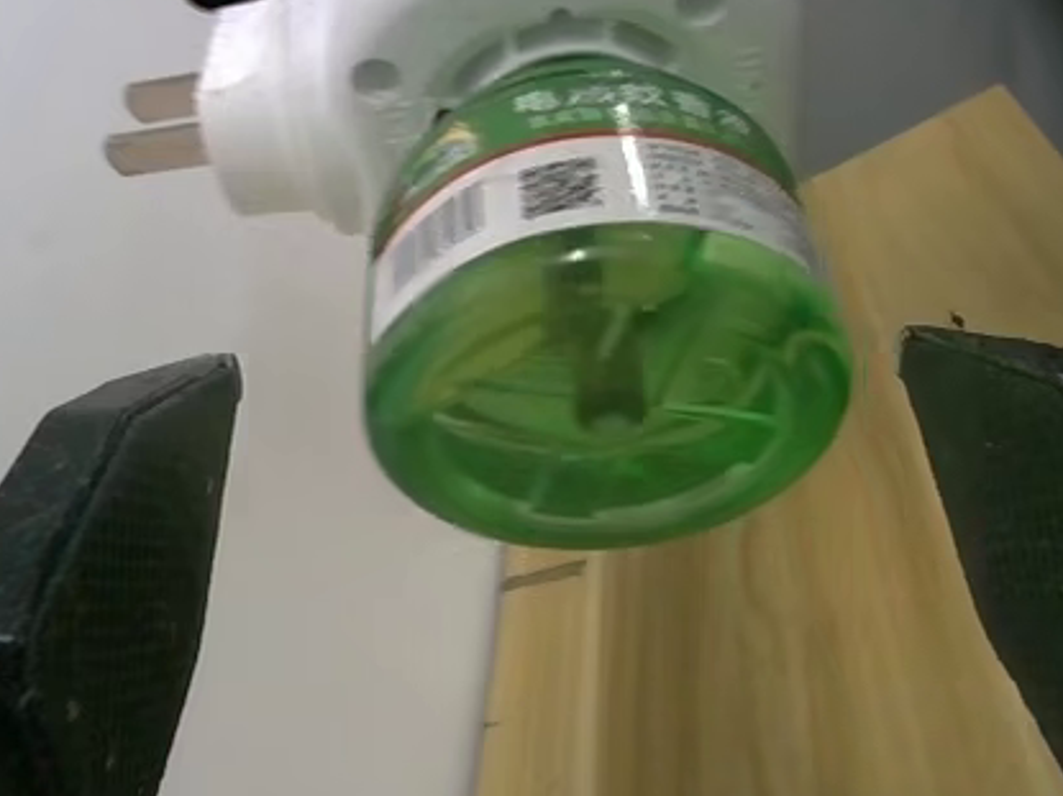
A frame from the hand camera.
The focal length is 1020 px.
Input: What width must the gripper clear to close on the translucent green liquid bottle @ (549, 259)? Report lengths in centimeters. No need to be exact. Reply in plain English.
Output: For the translucent green liquid bottle @ (549, 259), the width is 4 centimeters.
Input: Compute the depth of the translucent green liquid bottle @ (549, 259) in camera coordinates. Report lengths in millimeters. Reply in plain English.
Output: From where the picture was taken, the translucent green liquid bottle @ (549, 259) is about 88 millimeters away.
